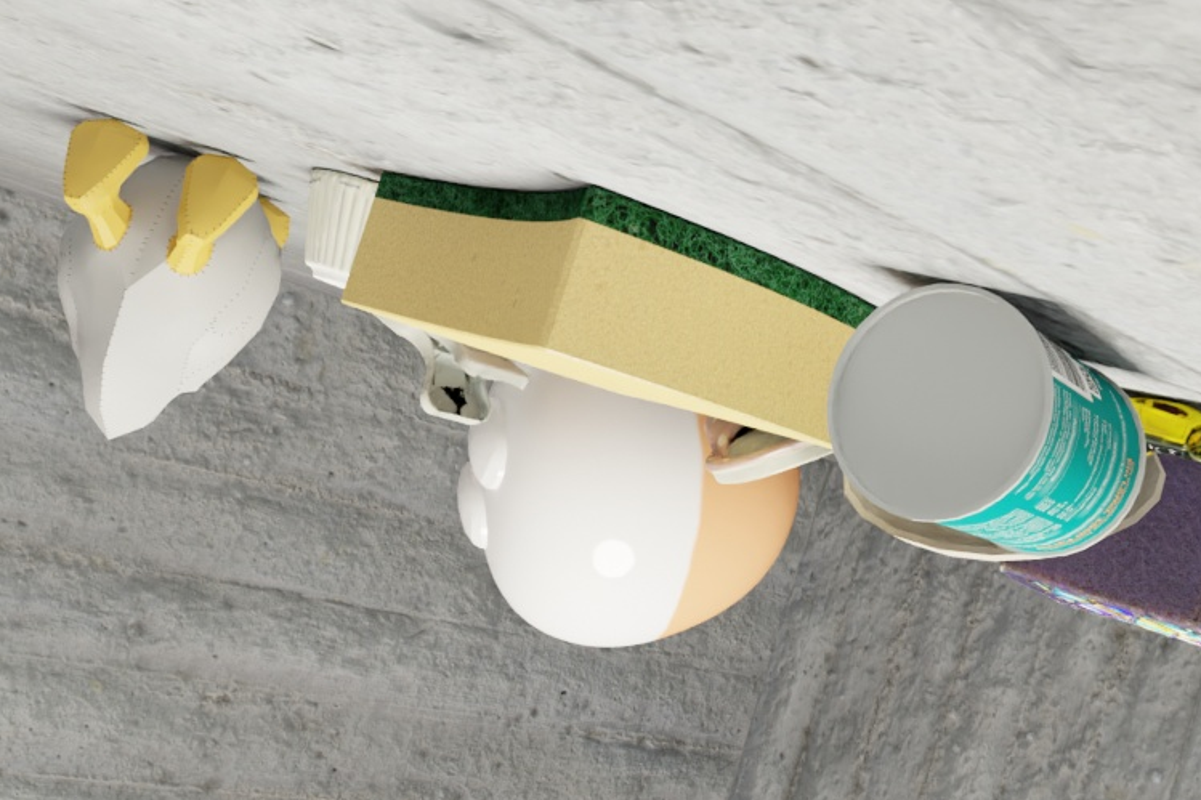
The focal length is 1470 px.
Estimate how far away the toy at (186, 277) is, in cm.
104.3
